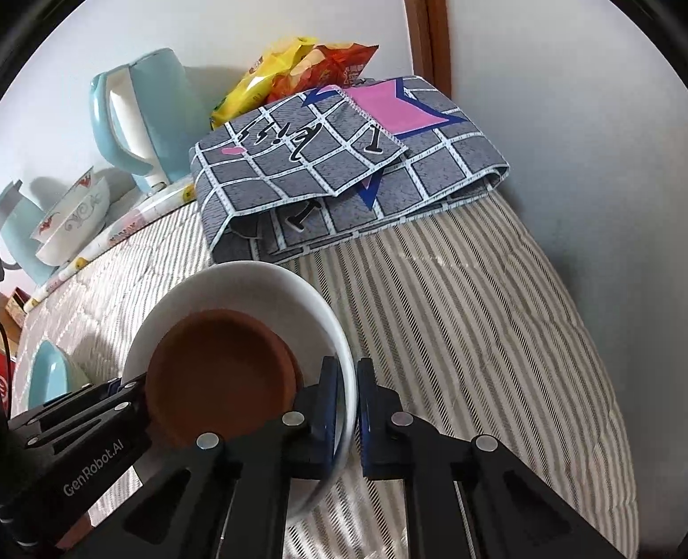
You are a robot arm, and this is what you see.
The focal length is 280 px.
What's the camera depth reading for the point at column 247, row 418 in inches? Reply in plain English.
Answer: The photo places the point at column 247, row 418 at a depth of 4.1 inches.
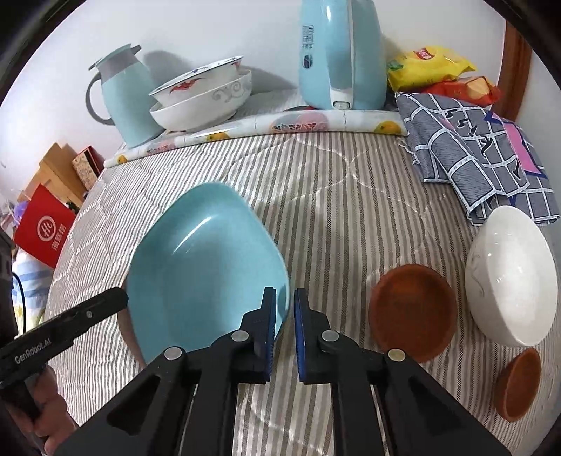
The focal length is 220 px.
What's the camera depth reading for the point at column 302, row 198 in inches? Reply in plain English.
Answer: The photo places the point at column 302, row 198 at a depth of 8.6 inches.
